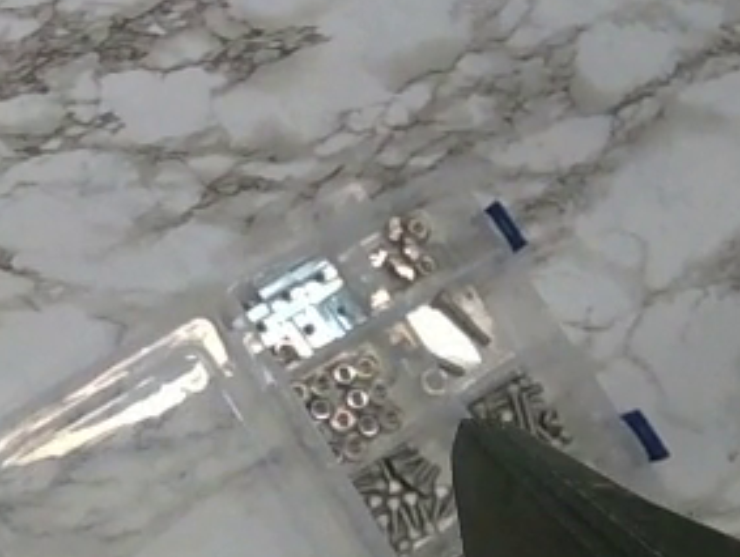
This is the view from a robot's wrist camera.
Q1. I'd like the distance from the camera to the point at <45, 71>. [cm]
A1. 50.0

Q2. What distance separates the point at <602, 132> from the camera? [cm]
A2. 59.0

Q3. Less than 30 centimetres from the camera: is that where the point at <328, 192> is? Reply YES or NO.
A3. NO

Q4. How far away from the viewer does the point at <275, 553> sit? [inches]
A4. 18.4

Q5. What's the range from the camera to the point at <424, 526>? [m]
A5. 0.487

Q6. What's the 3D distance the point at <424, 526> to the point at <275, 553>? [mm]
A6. 72

